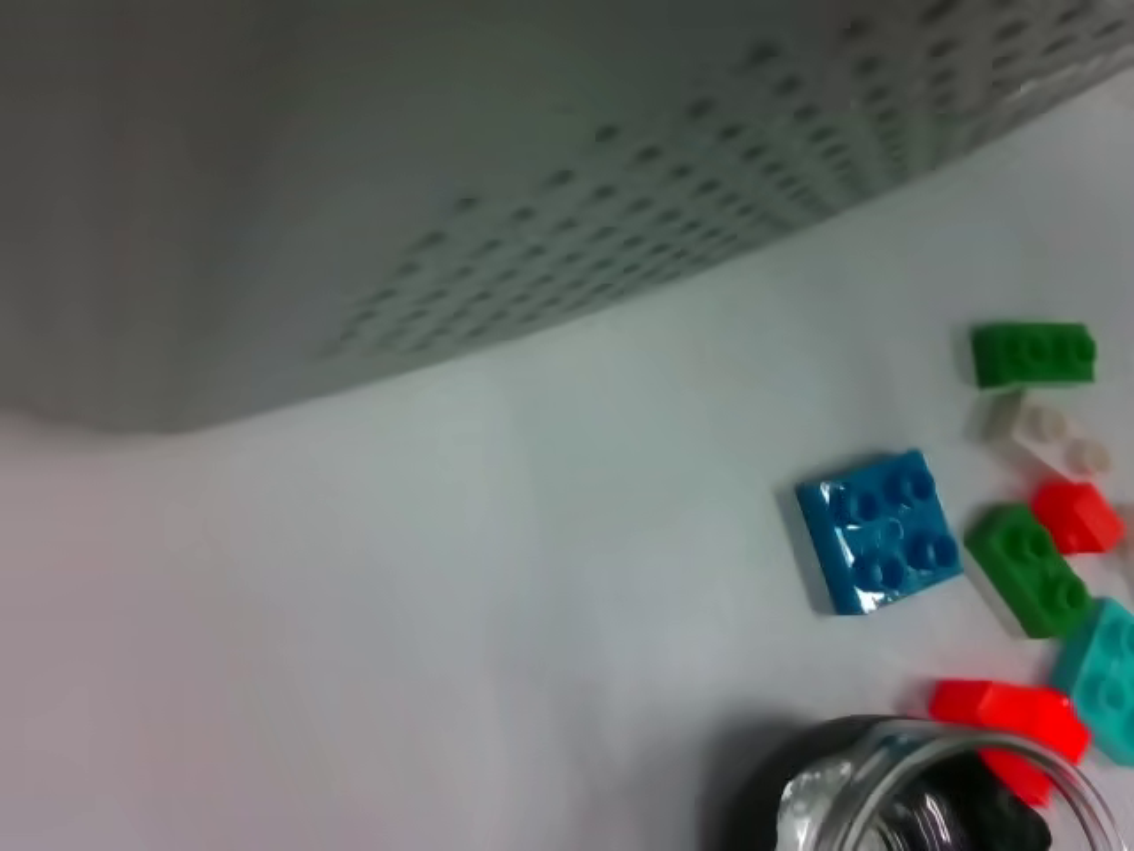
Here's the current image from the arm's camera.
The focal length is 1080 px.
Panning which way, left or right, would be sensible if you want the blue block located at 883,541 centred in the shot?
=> right
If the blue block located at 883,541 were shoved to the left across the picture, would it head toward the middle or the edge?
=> the middle
